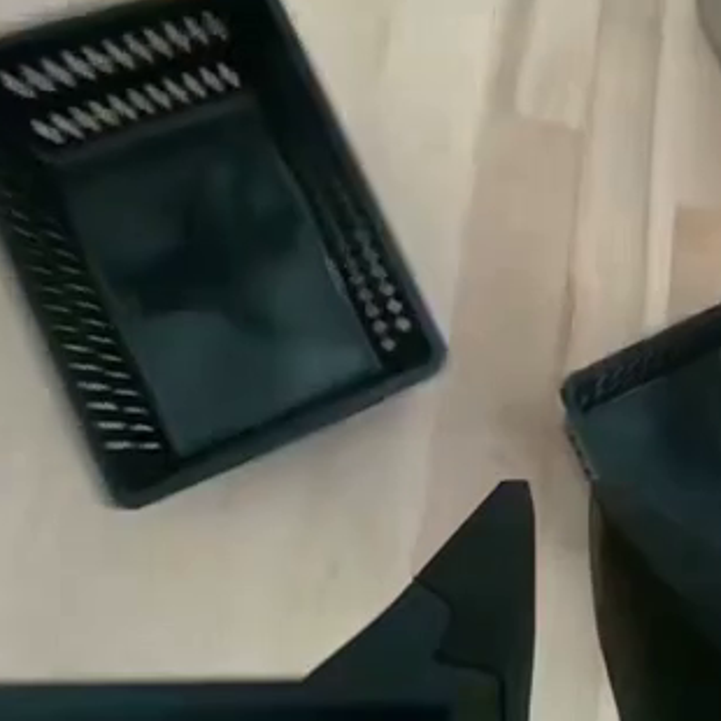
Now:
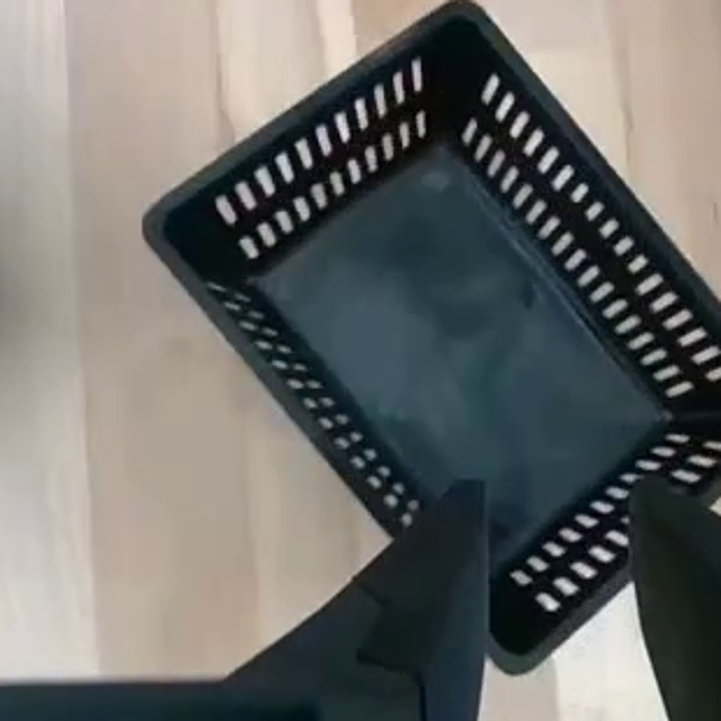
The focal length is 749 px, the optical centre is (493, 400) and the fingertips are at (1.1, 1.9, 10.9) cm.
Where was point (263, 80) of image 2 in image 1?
[601, 274]
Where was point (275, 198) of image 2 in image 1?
[629, 378]
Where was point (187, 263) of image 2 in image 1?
[571, 415]
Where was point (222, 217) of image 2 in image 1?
[596, 384]
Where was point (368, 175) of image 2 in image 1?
[672, 364]
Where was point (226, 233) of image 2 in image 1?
[591, 396]
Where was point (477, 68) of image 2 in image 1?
out of view
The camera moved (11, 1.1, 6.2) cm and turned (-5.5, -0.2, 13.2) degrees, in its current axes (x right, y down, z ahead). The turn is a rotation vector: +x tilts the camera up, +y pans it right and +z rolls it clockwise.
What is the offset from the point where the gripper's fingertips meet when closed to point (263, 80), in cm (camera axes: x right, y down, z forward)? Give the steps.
In image 1: (601, 274)
Lens distortion: small
Corrected for the turn = (601, 274) rotated by (5.5, 0.2, -13.2) degrees = (565, 177)
Shift in x = 565 - 263 = 302 px
Pixels from centre = 565 - 493 = 72 px
Depth = (focal length * move right - pixels from centre * move ahead) / shift = (749 * 11 - 72 * 6.2) / 302 = (8239 - 446.4) / 302 = 7792.6 / 302 = 25.8 cm
Right of the camera = (x - centre x) * depth / focal length = (263 - 493) * 25.8 / 749 = -7.9 cm
Down from the camera = (y - centre y) * depth / focal length = (80 - 400) * 25.8 / 749 = -11.0 cm
From the fingertips = (right, down, depth) - fingertips = (-7.9, -11.0, 25.8) - (1.1, 1.9, 10.9) = (-9.0, -12.9, 14.9) cm
Between the fingers? no
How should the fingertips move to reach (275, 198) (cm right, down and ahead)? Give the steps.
In image 1: (629, 378)
Lens distortion: small
Corrected for the turn = (629, 378) rotated by (5.5, 0.2, -13.2) degrees = (616, 275)
Shift in x = 616 - 275 = 341 px
Pixels from centre = 616 - 493 = 123 px
Depth = (focal length * move right - pixels from centre * move ahead) / shift = (749 * 11 - 123 * 6.2) / 341 = (8239 - 762.6) / 341 = 7476.4 / 341 = 21.9 cm
Right of the camera = (x - centre x) * depth / focal length = (275 - 493) * 21.9 / 749 = -6.4 cm
Down from the camera = (y - centre y) * depth / focal length = (198 - 400) * 21.9 / 749 = -5.9 cm
From the fingertips = (right, down, depth) - fingertips = (-6.4, -5.9, 21.9) - (1.1, 1.9, 10.9) = (-7.5, -7.8, 11.0) cm
Between the fingers? no
